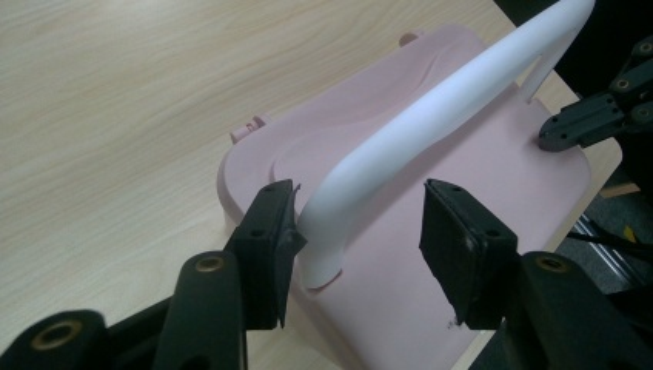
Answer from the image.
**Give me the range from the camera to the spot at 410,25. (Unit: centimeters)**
The camera is 43.6 cm from the spot at 410,25.

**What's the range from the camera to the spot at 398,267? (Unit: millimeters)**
160 mm.

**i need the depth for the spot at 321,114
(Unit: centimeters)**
It's about 17.9 cm away.

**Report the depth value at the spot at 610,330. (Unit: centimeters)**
Estimated at 5.2 cm.

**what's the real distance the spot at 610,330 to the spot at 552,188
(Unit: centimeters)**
About 17.6 cm.

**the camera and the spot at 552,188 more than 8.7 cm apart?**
Yes.

